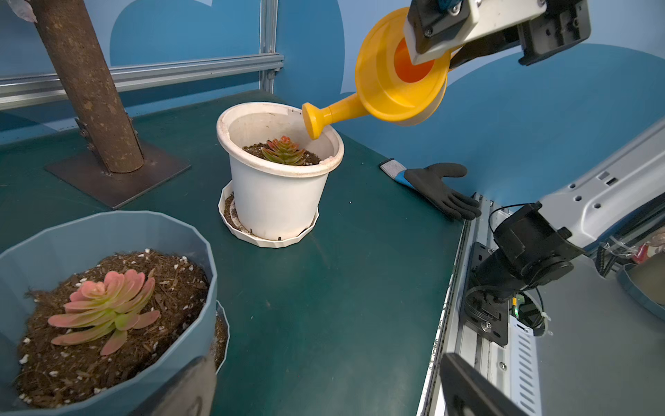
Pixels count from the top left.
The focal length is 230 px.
Question: Now determine: the succulent at (107, 304) or the white pot at (278, 191), which is farther from the camera?
Answer: As for the succulent at (107, 304) and the white pot at (278, 191), the farther away is the white pot.

Question: What's the minimum gripper opening that fits around the white pot at (278, 191)? I need it in inches. Round it.
Answer: The true width of the white pot at (278, 191) is 6 in.

